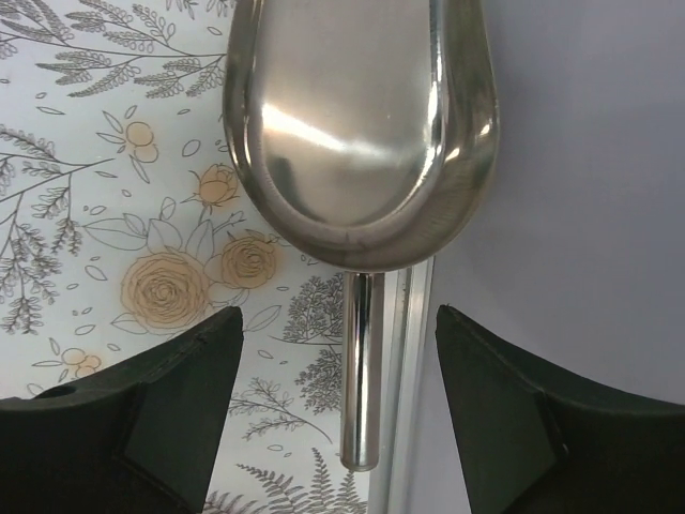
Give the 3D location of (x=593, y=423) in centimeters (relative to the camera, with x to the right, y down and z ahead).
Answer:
(3.4, 2.2, 5.6)

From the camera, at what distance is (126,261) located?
0.624ft

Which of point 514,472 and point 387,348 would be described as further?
point 387,348

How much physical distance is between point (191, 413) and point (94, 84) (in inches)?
5.70

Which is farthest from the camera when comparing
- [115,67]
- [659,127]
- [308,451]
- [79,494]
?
[308,451]

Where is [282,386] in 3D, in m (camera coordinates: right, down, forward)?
(-0.033, 0.068, 0.229)

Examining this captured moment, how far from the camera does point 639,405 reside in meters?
0.069

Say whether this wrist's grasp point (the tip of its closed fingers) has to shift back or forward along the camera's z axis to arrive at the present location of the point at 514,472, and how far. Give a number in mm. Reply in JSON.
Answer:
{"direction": "back", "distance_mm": 68}

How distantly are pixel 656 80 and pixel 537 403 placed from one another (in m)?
0.132

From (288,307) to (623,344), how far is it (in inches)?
5.82

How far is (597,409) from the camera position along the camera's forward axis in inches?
2.33

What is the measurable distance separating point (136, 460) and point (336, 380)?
6.74 inches

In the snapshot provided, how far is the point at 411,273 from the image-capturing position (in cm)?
24.3

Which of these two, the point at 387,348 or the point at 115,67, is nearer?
the point at 115,67

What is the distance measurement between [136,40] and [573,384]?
0.194 meters

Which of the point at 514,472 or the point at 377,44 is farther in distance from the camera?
the point at 377,44

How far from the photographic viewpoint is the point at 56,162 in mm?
172

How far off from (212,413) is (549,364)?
87 mm

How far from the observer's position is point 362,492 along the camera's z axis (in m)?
0.264

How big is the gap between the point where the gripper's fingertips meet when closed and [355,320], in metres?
0.039

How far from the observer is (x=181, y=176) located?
0.616 ft

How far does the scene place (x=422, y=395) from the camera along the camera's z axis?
0.264 m

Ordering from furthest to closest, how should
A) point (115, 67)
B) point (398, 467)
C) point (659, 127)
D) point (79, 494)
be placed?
point (398, 467), point (115, 67), point (659, 127), point (79, 494)

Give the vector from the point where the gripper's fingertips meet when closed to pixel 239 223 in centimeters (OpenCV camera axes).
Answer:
(-4.8, -3.7, 5.1)

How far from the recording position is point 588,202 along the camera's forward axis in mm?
169

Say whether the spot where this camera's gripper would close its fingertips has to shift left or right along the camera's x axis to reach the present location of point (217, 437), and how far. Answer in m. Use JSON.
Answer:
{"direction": "left", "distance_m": 0.034}

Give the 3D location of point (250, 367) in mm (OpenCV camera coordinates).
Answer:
(-48, 56, 221)
